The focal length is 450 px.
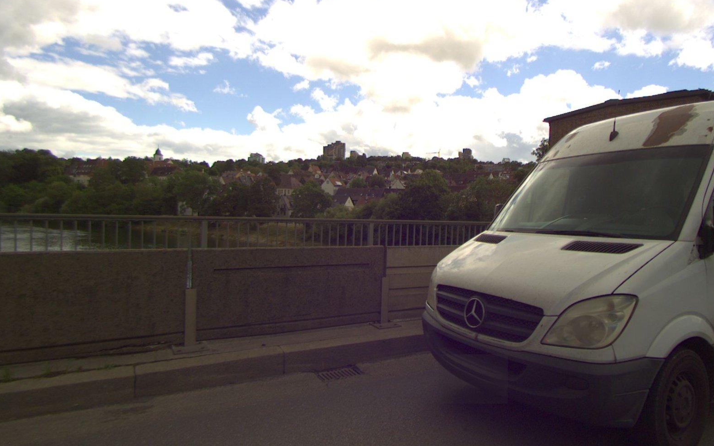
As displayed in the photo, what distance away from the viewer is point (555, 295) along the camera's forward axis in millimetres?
3340

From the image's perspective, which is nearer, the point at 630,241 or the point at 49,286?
the point at 630,241

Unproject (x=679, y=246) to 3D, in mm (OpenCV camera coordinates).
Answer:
(2310, 158, 3072)

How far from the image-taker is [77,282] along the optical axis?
3.95 metres

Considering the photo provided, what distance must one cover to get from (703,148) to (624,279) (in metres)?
1.66

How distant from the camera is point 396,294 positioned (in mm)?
5368

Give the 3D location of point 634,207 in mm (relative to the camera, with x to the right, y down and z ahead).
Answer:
(3168, -166, 4919)

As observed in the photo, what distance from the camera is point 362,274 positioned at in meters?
5.15

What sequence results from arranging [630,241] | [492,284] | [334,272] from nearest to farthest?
[630,241] < [492,284] < [334,272]

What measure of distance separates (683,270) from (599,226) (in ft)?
2.61

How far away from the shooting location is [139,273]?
4.12 metres

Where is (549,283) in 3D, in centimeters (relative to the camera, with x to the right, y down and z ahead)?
(148, 45, 337)

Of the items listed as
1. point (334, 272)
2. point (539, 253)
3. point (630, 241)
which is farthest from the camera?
point (334, 272)

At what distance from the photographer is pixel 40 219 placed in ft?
16.7

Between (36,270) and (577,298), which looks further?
(36,270)

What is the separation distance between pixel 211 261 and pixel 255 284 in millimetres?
511

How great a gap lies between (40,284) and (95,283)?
0.37 meters

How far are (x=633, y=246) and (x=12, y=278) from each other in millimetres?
4843

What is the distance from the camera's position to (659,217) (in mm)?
3696

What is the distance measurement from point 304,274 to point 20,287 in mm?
2364

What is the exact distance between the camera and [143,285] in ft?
13.7

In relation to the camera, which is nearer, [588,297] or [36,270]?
[588,297]

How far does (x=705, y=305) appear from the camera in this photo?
2914 mm
